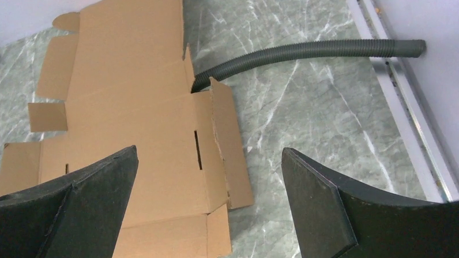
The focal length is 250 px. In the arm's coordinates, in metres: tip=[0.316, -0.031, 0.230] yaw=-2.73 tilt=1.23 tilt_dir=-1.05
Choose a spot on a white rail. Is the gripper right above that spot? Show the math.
White rail: pixel (399, 104)
Where the gripper would land: (262, 185)
Gap right in the image ≈ 0.188 m
Gap up in the image ≈ 0.100 m
Image right, in the arm's axes = (cos(yaw), sin(yaw)) = (cos(-2.73), sin(-2.73)) = (-0.916, -0.400)
Image up, in the arm's axes = (-sin(yaw), cos(yaw)) = (0.400, -0.916)
Move = gap right × image right + gap up × image up = 0.188 × (-0.916, -0.400) + 0.100 × (0.400, -0.916) = (-0.132, -0.167) m
New position = tip + move = (0.316, -0.031) + (-0.132, -0.167) = (0.184, -0.198) m
Length of the move = √((-0.132)² + (-0.167)²) = 0.213 m
Lined up (within 0.02 m)? 0.213 ≥ 0.02, so no
